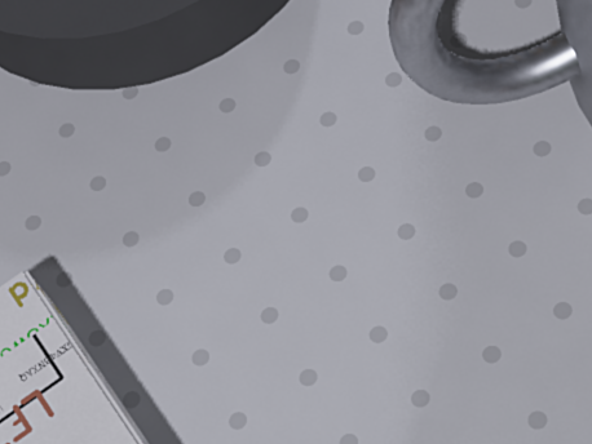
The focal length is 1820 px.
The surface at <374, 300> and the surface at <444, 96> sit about 0.05 m from each other.
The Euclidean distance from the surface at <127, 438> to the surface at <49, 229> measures 0.07 m.
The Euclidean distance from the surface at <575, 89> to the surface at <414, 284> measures 0.06 m.
